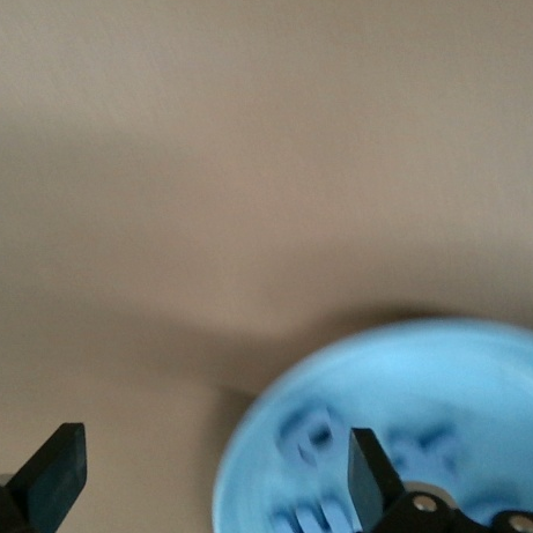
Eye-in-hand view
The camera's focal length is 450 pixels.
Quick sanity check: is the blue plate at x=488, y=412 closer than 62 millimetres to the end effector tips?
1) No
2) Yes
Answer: 1
